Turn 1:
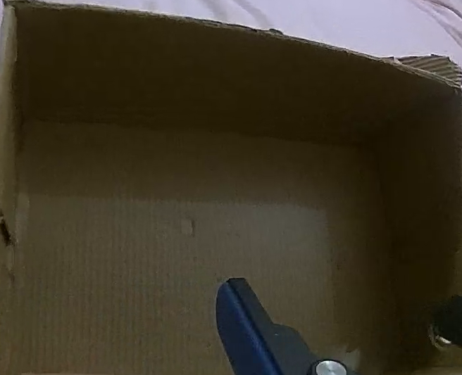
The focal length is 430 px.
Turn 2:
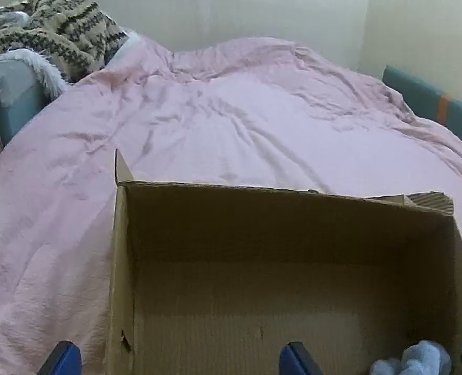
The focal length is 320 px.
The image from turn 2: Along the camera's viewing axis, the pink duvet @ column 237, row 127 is 811 mm out.
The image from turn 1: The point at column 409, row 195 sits 314 mm from the camera.
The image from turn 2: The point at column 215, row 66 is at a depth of 1359 mm.
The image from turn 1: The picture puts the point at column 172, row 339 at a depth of 235 mm.
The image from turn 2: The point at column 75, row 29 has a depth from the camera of 707 mm.
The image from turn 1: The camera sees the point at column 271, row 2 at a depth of 652 mm.
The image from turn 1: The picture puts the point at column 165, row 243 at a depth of 254 mm.
